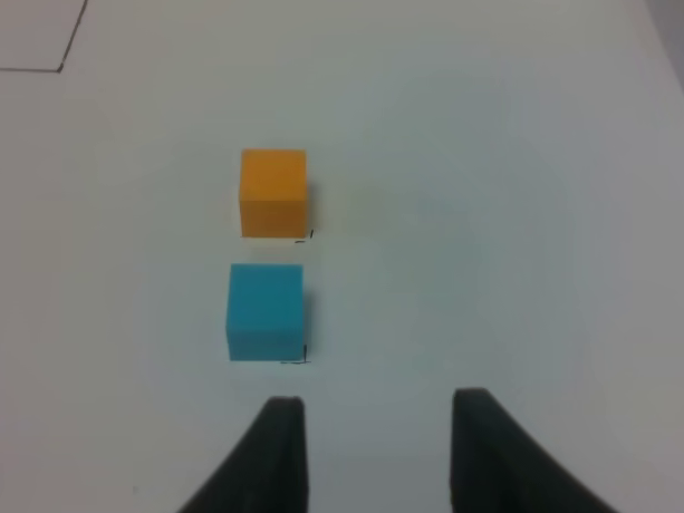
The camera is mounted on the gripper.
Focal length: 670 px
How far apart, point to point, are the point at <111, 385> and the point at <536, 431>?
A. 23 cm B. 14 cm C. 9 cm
A. 23 cm
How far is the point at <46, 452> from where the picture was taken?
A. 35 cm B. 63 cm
A. 35 cm
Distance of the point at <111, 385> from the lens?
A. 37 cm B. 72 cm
A. 37 cm
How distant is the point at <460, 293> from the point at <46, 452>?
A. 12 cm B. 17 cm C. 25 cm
C. 25 cm
